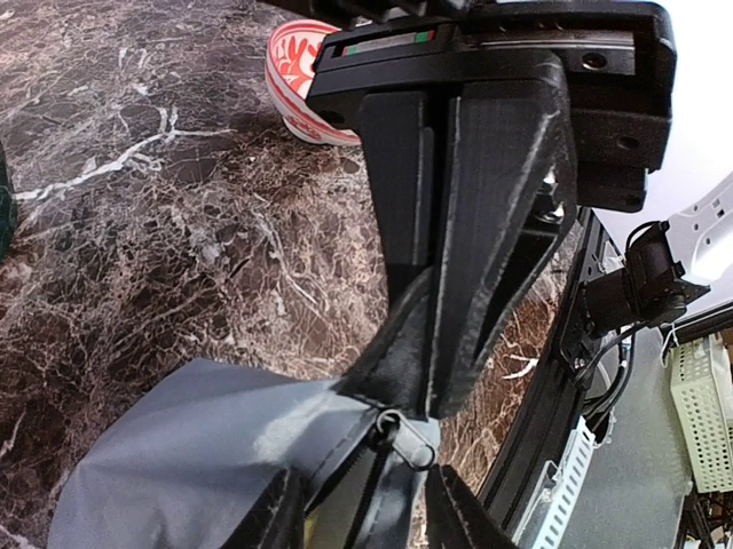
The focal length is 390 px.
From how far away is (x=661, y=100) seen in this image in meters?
0.067

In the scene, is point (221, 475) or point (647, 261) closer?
point (221, 475)

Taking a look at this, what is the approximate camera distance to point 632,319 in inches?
13.29

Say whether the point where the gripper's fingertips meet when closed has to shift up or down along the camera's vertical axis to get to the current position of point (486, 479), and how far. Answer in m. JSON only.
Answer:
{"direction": "down", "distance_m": 0.098}

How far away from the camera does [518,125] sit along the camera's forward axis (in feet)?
0.232

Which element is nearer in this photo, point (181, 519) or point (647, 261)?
point (181, 519)

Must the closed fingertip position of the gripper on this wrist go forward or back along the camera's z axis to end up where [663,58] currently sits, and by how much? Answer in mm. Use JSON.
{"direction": "back", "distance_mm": 36}

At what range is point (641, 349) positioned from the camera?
1.548ft

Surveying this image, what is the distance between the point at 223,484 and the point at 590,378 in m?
0.389

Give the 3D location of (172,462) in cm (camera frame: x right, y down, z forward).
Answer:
(-5.1, 5.2, 9.2)

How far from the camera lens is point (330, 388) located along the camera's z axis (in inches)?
3.40

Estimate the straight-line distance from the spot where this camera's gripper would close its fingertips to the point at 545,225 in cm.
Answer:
8.9

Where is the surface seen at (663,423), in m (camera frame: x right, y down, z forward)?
(0.478, 0.230, 0.452)

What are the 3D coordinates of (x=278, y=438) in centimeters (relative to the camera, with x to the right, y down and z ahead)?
(-1.9, 3.9, 8.8)

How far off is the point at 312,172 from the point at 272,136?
0.132 feet

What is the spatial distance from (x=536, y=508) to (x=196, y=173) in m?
0.364

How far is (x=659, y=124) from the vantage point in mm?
70

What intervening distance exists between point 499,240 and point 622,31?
0.058m

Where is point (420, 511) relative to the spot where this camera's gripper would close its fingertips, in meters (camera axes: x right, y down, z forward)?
(0.039, 0.099, 0.129)

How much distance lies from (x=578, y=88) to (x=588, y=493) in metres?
0.393

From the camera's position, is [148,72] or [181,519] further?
[148,72]

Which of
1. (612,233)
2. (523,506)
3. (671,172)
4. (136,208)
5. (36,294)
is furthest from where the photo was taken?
(612,233)

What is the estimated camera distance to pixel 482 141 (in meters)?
0.075

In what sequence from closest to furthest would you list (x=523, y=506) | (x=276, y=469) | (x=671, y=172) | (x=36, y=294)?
(x=276, y=469) → (x=36, y=294) → (x=523, y=506) → (x=671, y=172)

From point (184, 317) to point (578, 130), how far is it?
0.195m

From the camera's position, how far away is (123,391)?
0.544ft

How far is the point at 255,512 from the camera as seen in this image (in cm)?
7.0
